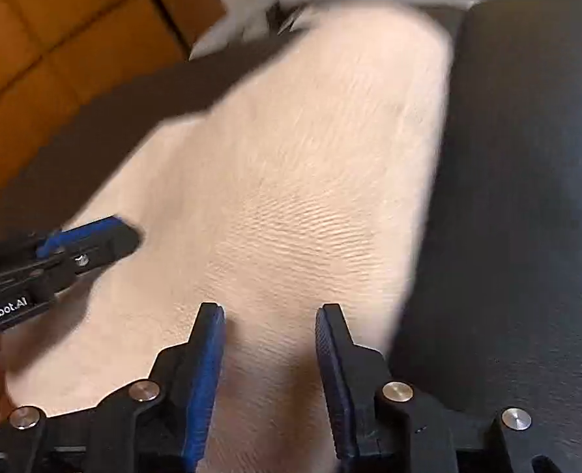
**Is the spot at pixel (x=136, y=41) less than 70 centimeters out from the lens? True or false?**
False

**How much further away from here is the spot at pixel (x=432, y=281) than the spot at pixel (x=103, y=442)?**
Relative to the camera, the spot at pixel (x=432, y=281) is deeper than the spot at pixel (x=103, y=442) by 10.7 centimeters.

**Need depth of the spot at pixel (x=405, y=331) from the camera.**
The estimated depth of the spot at pixel (x=405, y=331) from the camera is 15.9 centimeters.

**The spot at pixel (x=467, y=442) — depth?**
The photo places the spot at pixel (x=467, y=442) at a depth of 6.8 centimeters.

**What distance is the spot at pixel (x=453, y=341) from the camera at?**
The distance between the lens and the spot at pixel (x=453, y=341) is 14.7 centimeters.

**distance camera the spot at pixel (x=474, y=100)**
The camera sees the spot at pixel (x=474, y=100) at a depth of 23.9 centimeters.

